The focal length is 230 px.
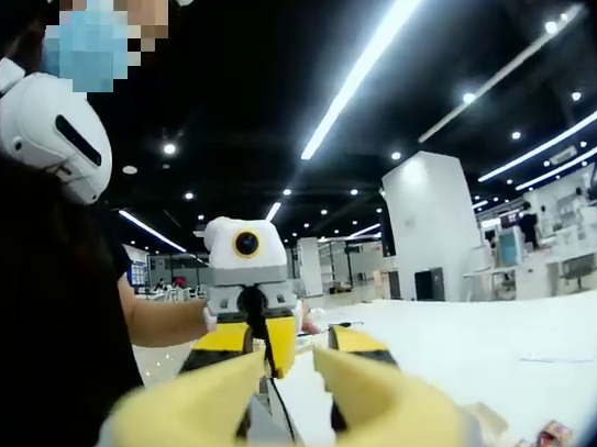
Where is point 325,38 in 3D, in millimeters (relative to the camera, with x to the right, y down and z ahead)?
(253, -1581, 1503)

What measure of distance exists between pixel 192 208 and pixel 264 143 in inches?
94.18

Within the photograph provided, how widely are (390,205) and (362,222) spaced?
54.62 inches

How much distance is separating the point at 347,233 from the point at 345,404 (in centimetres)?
523.1

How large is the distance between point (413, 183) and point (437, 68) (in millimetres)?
1769

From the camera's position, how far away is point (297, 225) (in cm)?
478.2

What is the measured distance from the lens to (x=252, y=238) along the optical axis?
0.221 meters

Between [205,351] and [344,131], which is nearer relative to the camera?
[205,351]

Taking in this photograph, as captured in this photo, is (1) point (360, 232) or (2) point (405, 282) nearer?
(2) point (405, 282)

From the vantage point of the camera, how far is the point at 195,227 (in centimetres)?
477.2

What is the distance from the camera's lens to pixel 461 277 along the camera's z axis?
2.523m

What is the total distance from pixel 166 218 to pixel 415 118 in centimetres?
503.5

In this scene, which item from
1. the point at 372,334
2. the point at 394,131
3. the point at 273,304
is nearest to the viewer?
the point at 273,304

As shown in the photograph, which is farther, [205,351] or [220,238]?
[220,238]

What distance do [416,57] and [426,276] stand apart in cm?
255.5

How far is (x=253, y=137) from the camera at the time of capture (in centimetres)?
275.0

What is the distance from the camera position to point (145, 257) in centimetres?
476.5

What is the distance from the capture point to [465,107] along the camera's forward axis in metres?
1.970

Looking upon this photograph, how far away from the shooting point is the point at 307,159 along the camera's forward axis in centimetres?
311.2

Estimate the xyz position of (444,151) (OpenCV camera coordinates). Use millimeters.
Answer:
(2419, -1199, 3131)

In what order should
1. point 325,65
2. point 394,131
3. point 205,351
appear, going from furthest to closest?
point 394,131 > point 325,65 > point 205,351

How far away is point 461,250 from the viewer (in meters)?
2.647

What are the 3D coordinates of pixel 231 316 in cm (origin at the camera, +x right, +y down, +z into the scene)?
(-6.2, 8.7, 19.6)
